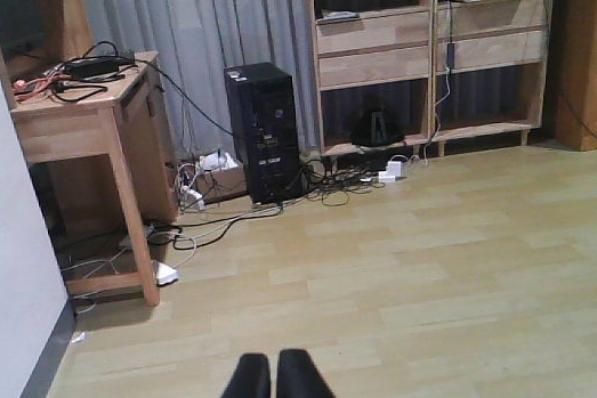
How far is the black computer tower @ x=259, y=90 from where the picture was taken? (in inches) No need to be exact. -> Roughly 100 in.
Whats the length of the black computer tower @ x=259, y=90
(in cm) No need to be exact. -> About 69 cm.
